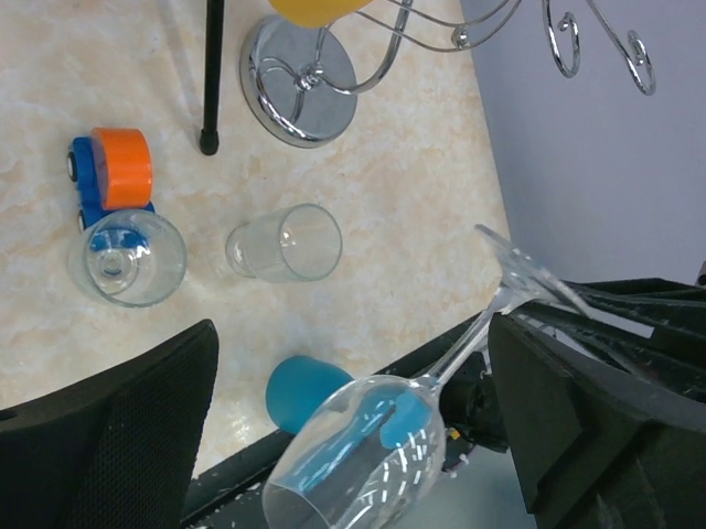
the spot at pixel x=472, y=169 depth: 738 millimeters
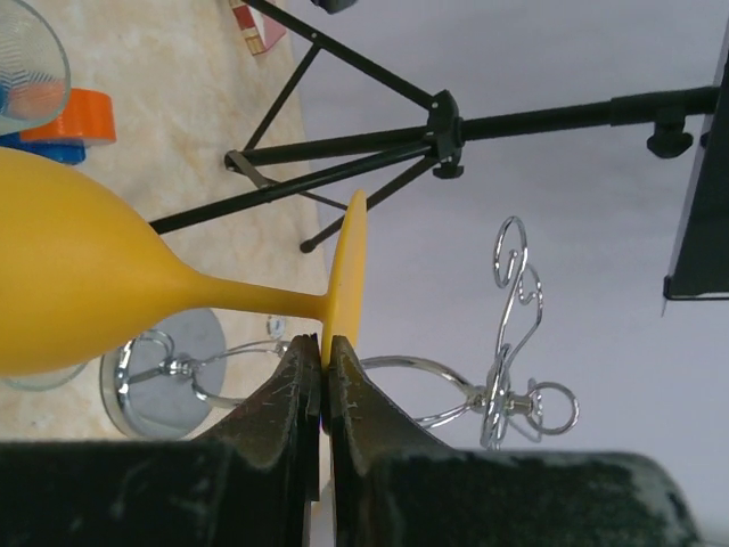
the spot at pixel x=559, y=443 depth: 741 millimeters
